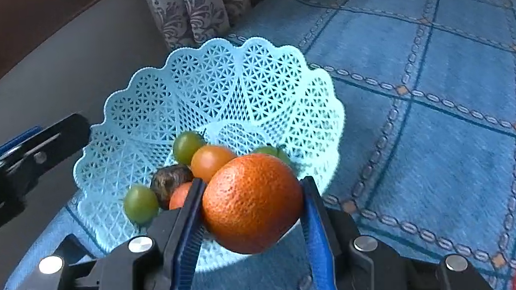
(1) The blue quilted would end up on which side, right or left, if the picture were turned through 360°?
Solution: right
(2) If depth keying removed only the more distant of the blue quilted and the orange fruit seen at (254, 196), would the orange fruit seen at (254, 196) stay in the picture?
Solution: yes
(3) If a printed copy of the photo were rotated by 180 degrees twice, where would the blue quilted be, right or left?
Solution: right
